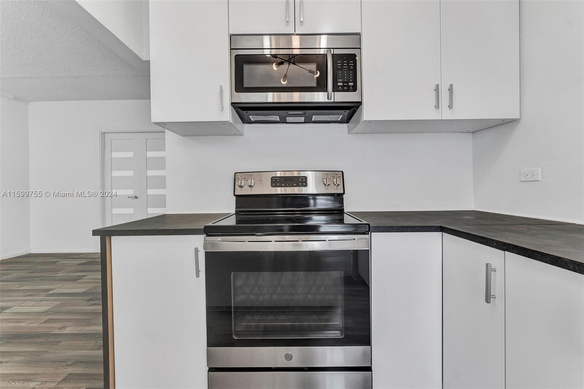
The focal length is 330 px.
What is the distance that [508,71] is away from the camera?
5.98ft

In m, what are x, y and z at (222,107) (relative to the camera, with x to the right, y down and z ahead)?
(-0.38, -0.48, 1.83)

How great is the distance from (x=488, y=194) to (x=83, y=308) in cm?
331

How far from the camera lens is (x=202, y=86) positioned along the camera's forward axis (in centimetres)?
185

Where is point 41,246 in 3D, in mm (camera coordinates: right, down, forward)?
(-4017, 837, 5344)

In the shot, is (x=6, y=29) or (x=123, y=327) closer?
(x=123, y=327)

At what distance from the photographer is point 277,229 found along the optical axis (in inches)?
59.9

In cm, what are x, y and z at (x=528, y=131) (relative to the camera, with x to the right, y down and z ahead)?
(125, -33, 177)

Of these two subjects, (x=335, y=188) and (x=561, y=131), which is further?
(x=335, y=188)

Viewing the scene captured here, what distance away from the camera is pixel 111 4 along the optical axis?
1896 mm

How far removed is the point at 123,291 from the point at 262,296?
67 cm

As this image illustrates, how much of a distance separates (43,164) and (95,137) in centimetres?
96

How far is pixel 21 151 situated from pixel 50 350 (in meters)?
4.31

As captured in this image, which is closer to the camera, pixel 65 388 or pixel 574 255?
pixel 574 255

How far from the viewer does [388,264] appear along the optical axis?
5.17ft

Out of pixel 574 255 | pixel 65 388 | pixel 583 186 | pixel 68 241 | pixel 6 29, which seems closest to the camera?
pixel 574 255

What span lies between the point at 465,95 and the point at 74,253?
227 inches

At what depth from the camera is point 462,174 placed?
224cm

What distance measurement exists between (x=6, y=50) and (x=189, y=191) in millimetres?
2892

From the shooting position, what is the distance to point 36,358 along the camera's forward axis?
2.08m

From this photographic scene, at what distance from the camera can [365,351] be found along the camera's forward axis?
155 centimetres

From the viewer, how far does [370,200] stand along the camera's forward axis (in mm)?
2240

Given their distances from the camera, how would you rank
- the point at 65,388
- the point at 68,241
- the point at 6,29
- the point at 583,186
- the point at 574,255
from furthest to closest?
the point at 68,241 → the point at 6,29 → the point at 65,388 → the point at 583,186 → the point at 574,255
